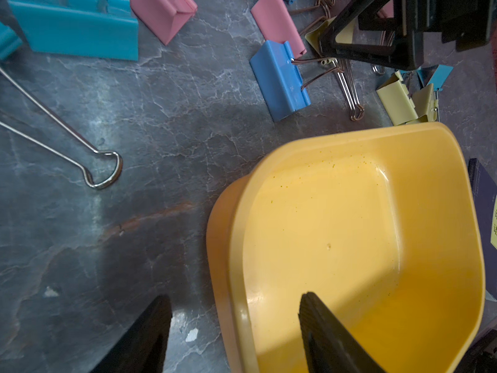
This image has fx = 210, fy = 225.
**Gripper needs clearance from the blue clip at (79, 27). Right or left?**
right

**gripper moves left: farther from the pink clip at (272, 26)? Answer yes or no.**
Yes

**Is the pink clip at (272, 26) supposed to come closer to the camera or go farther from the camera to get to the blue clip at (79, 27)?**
closer

